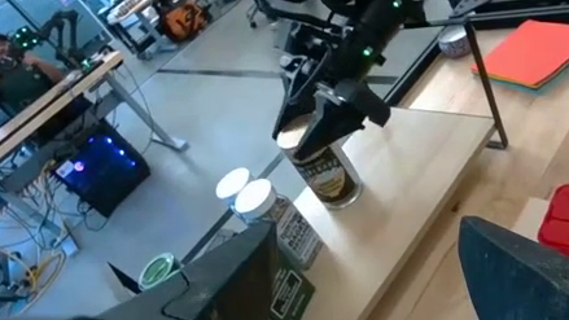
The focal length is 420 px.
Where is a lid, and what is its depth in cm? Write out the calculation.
Pixel: (257, 196)
Opposite edges: (241, 214), (271, 184)
Apparent size = sqrt((271 - 241)^2 + (214 - 184)^2) = 42 px
Real size ≈ 4.3 cm
Distance from the camera = focal length * real size / apparent size = 420 * 4.3 / 42 = 43.0 cm
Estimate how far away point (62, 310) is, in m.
2.40
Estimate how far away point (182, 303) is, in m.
0.06
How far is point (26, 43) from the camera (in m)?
2.93
